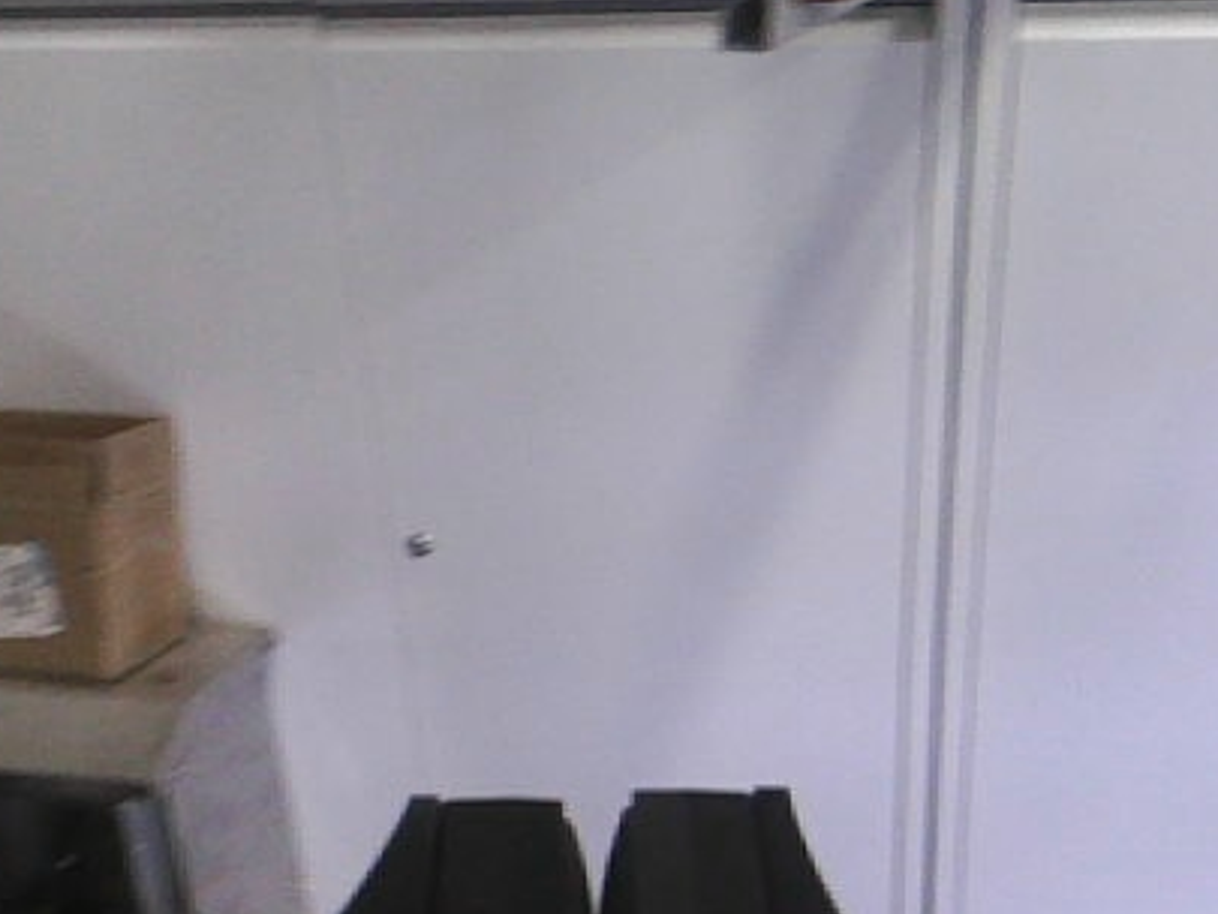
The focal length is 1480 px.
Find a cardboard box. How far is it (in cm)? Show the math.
Position in the image: (43, 563)
Opposite edges: (33, 413), (33, 671)
Apparent size = 671 − 413 = 258 px
Physical size ≈ 24.2 cm
Depth = focal length × physical size ÷ apparent size = 1480 × 24.2 ÷ 258 = 138.8 cm
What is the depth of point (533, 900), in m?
0.102
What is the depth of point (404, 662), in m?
1.383
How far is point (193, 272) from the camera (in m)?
1.266
